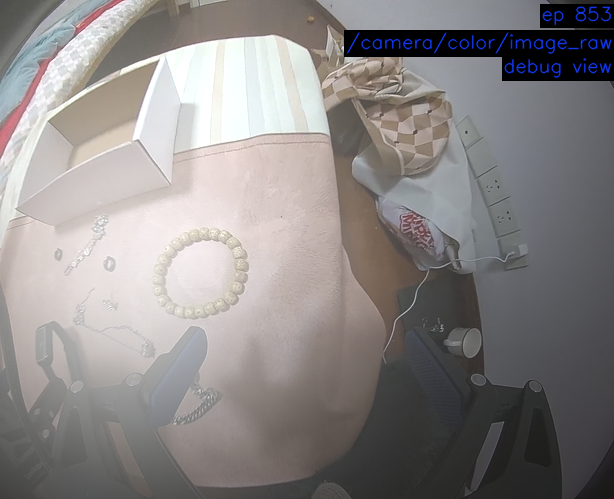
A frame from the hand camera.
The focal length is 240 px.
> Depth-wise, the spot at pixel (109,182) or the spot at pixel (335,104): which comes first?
the spot at pixel (109,182)
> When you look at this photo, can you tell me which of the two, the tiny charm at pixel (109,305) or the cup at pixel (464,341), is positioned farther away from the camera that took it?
the cup
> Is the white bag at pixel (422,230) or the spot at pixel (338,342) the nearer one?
the spot at pixel (338,342)
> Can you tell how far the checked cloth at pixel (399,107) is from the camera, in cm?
51.7 cm
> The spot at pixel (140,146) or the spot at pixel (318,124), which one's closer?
the spot at pixel (140,146)
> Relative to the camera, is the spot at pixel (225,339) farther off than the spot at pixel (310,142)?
no
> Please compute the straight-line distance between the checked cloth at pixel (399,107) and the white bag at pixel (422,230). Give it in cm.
35.4 cm
